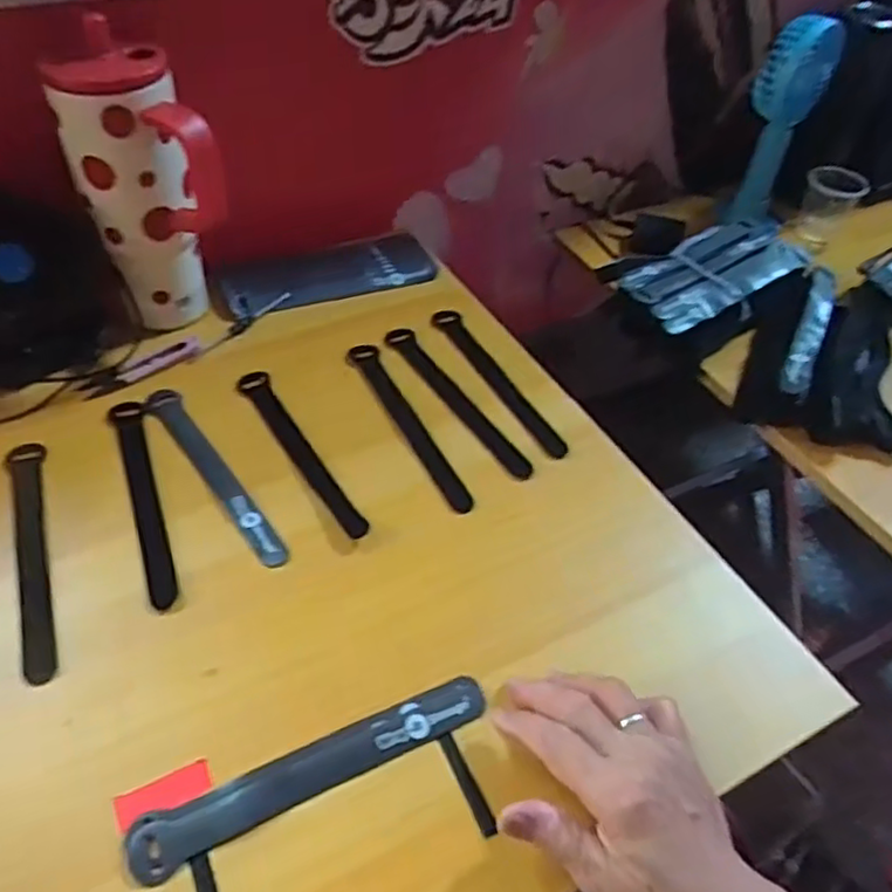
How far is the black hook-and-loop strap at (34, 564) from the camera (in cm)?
49.9
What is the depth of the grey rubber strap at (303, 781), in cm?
40.8
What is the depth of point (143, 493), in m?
0.528
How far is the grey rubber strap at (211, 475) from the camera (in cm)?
54.8
